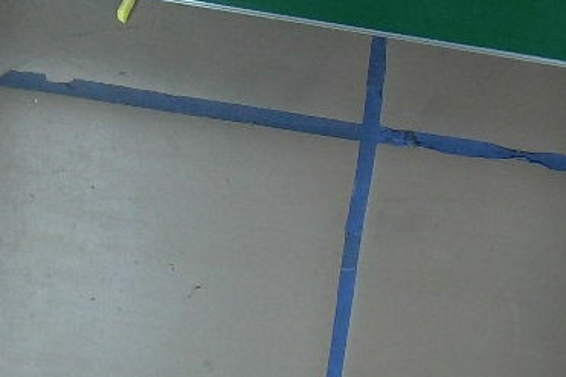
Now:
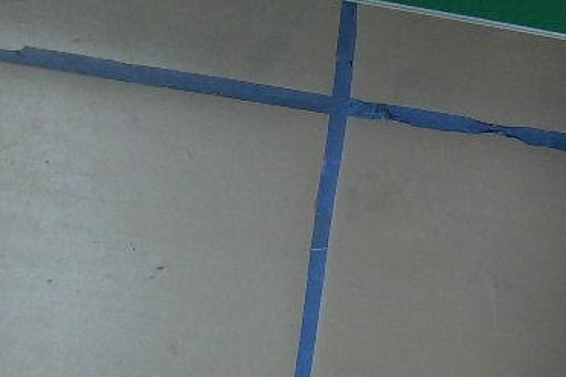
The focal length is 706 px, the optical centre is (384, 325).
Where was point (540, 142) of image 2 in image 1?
[562, 167]
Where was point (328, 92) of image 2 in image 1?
[359, 120]
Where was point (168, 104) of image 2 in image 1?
[207, 132]
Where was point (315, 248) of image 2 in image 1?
[344, 268]
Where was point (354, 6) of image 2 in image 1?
[383, 41]
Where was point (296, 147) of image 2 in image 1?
[328, 172]
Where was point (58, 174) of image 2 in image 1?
[103, 198]
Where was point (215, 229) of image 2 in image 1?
[250, 250]
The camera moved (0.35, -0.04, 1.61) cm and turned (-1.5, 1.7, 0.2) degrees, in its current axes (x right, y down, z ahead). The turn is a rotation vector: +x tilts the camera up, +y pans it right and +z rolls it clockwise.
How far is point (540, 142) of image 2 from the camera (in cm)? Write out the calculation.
In image 1: (562, 167)
Lens distortion: small
With the camera's turn undone = (562, 167) rotated by (1.5, -1.7, -0.2) degrees = (540, 148)
Parallax in y = 148 - 142 = 6 px, too small to triangulate
Estimated depth ≈ 42.0 cm
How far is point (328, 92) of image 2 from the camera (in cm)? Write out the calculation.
In image 1: (359, 120)
Lens distortion: small
With the camera's turn undone = (359, 120) rotated by (1.5, -1.7, -0.2) degrees = (337, 100)
Parallax in x = 337 - 328 = 9 px, too small to triangulate
Estimated depth ≈ 40.5 cm
